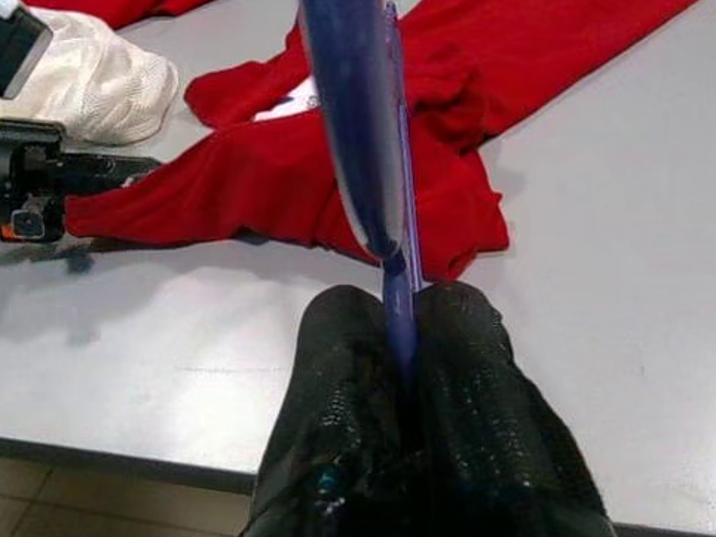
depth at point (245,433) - 22.7 cm
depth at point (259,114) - 37.1 cm
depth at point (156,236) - 30.6 cm
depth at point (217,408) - 23.7 cm
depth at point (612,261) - 27.3 cm
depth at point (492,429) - 6.1 cm
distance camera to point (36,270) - 30.5 cm
